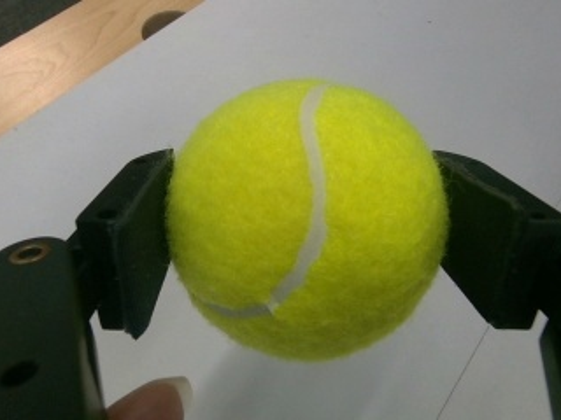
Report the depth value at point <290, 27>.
30.3 centimeters

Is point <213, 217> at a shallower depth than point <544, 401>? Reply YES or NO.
YES

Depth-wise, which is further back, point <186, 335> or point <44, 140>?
point <44, 140>

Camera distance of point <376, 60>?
29.2 centimeters

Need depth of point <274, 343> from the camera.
9.0 centimeters

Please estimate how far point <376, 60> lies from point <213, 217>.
25.4 centimeters

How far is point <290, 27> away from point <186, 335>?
24.4 centimeters

